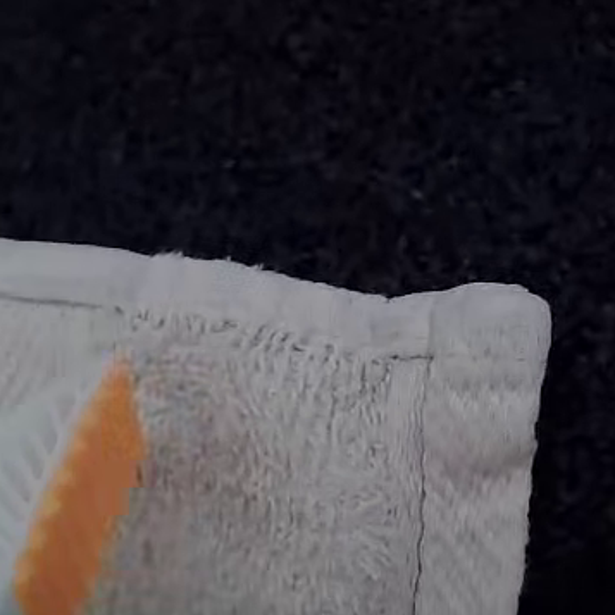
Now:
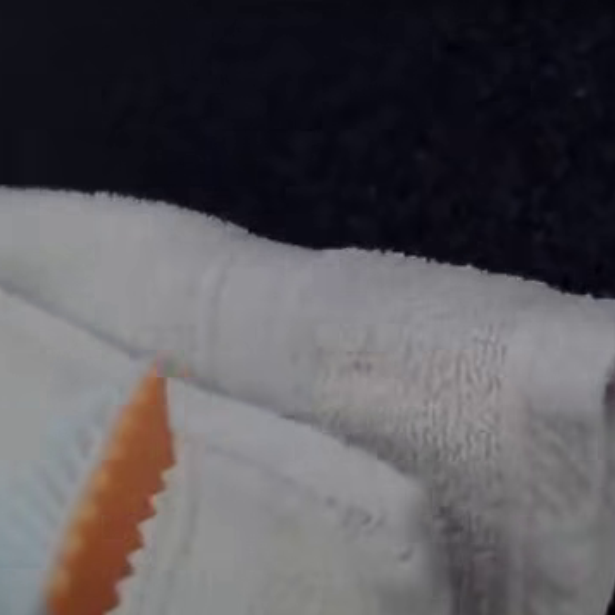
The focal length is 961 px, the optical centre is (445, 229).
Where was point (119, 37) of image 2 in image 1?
out of view
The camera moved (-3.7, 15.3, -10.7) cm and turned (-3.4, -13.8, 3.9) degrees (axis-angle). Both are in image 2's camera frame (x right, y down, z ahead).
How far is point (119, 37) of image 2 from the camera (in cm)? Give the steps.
In image 1: out of view, so can't triangulate
Depth ~ 25.9 cm
